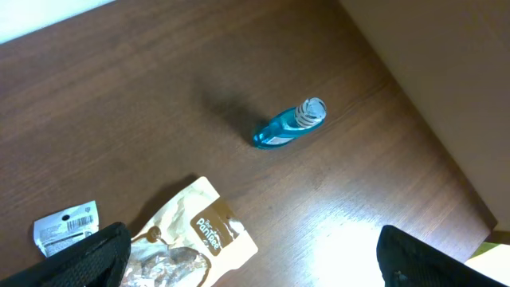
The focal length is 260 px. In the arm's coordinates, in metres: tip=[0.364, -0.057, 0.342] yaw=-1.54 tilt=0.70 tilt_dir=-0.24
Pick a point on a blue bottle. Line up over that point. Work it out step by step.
Blue bottle: pixel (301, 119)
Where the gripper would land: (207, 212)
Offset right in the image ≈ 0.106 m
Offset up in the image ≈ 0.118 m
Image right, in the arm's axes = (cos(yaw), sin(yaw)) = (cos(-1.54), sin(-1.54)) = (0.031, -1.000)
Image up, in the arm's axes = (-sin(yaw), cos(yaw)) = (1.000, 0.031)
Move = offset right × image right + offset up × image up = 0.106 × (0.031, -1.000) + 0.118 × (1.000, 0.031) = (0.121, -0.102) m
Target = tip + move = (0.364, -0.057) + (0.121, -0.102) = (0.485, -0.159) m
Distance to move = √(0.121² + (-0.102)²) = 0.158 m
Lined up before moving (within 0.02 m)? 0.158 ≥ 0.02, so no
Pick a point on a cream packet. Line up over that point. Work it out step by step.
Cream packet: pixel (192, 244)
Where the gripper would land: (207, 212)
Offset right in the image ≈ -0.020 m
Offset up in the image ≈ -0.045 m
Image right, in the arm's axes = (cos(yaw), sin(yaw)) = (cos(-1.54), sin(-1.54)) = (0.031, -1.000)
Image up, in the arm's axes = (-sin(yaw), cos(yaw)) = (1.000, 0.031)
Move = offset right × image right + offset up × image up = -0.020 × (0.031, -1.000) + (-0.045) × (1.000, 0.031) = (-0.046, 0.019) m
Target = tip + move = (0.364, -0.057) + (-0.046, 0.019) = (0.318, -0.038) m
Distance to move = √((-0.046)² + 0.019²) = 0.050 m
Lined up before moving (within 0.02 m)? 0.050 ≥ 0.02, so no
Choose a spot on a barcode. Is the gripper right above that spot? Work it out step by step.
Barcode: pixel (82, 222)
Where the gripper would land: (207, 212)
Offset right in the image ≈ -0.180 m
Offset up in the image ≈ -0.015 m
Image right, in the arm's axes = (cos(yaw), sin(yaw)) = (cos(-1.54), sin(-1.54)) = (0.031, -1.000)
Image up, in the arm's axes = (-sin(yaw), cos(yaw)) = (1.000, 0.031)
Move = offset right × image right + offset up × image up = -0.180 × (0.031, -1.000) + (-0.015) × (1.000, 0.031) = (-0.021, 0.180) m
Target = tip + move = (0.364, -0.057) + (-0.021, 0.180) = (0.343, 0.123) m
Distance to move = √((-0.021)² + 0.180²) = 0.181 m
Lined up (within 0.02 m)? 0.181 ≥ 0.02, so no
